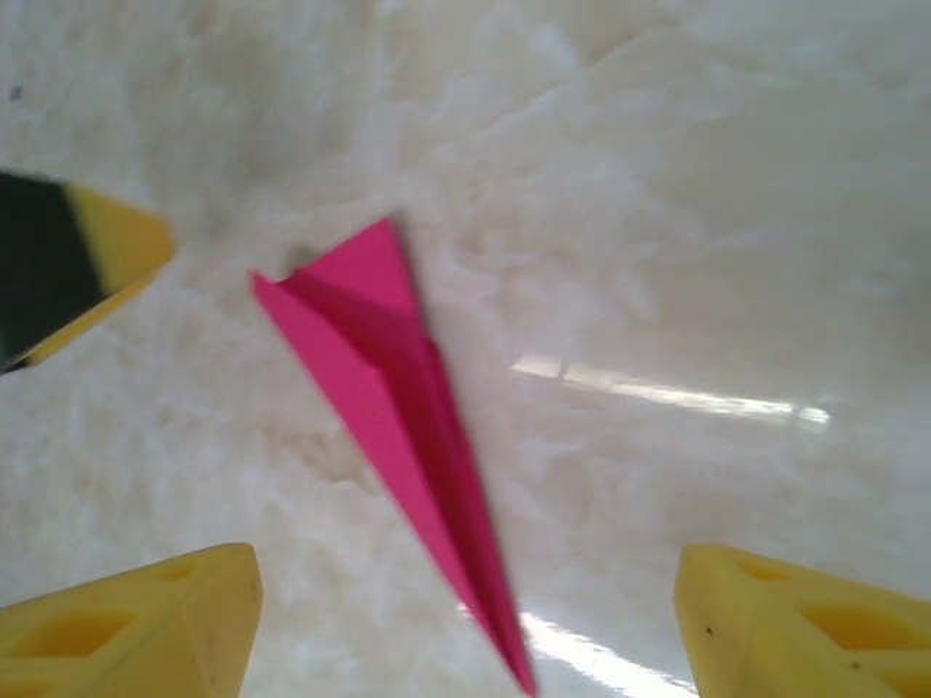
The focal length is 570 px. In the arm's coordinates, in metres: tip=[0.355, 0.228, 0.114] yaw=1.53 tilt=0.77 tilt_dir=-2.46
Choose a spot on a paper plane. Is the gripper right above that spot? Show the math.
Paper plane: at (346, 311)
Spot straight below the gripper: (646, 493)
Offset right in the image ≈ -0.117 m
Offset up in the image ≈ 0.068 m
Image right, in the arm's axes = (cos(yaw), sin(yaw)) = (cos(1.53), sin(1.53)) = (0.041, 0.999)
Image up, in the arm's axes = (-sin(yaw), cos(yaw)) = (-0.999, 0.041)
Move = offset right × image right + offset up × image up = -0.117 × (0.041, 0.999) + 0.068 × (-0.999, 0.041) = (-0.073, -0.114) m
New position = tip + move = (0.355, 0.228) + (-0.073, -0.114) = (0.282, 0.114) m
Distance to move = √((-0.073)² + (-0.114)²) = 0.135 m
Lined up (within 0.02 m)? 0.135 ≥ 0.02, so no
